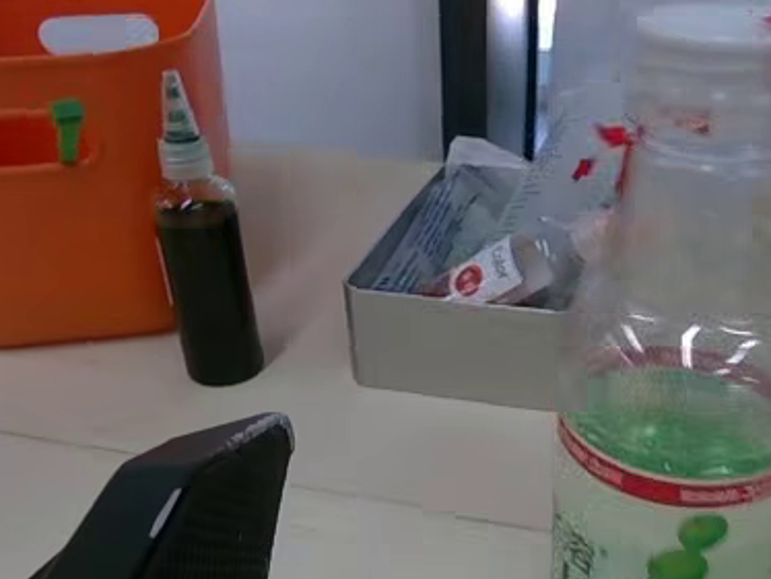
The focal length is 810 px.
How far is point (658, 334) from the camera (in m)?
0.180
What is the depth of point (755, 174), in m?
0.162
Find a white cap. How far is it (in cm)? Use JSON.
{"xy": [184, 153], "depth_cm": 35.5}
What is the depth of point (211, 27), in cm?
46.1
